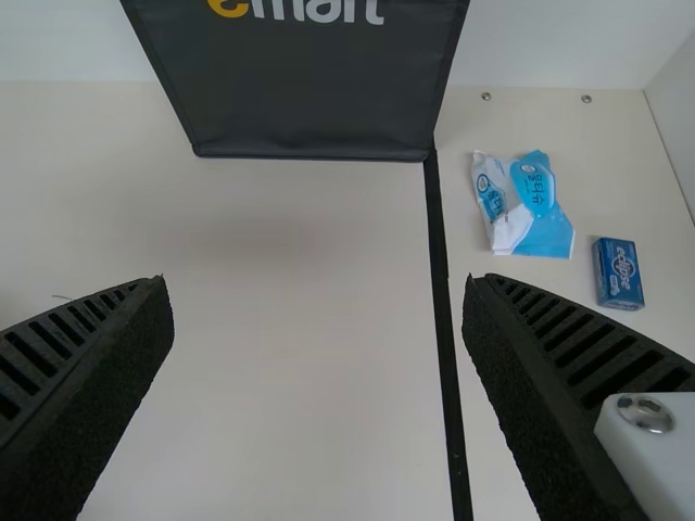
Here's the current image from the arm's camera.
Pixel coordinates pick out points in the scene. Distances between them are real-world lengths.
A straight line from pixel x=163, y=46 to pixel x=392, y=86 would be 9 in long.
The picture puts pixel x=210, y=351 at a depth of 17 in.
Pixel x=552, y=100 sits 23 in from the camera.
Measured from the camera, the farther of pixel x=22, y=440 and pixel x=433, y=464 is pixel x=433, y=464.
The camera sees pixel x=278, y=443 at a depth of 16 in.
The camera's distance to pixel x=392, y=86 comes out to 17 in.
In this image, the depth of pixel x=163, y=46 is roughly 15 in.
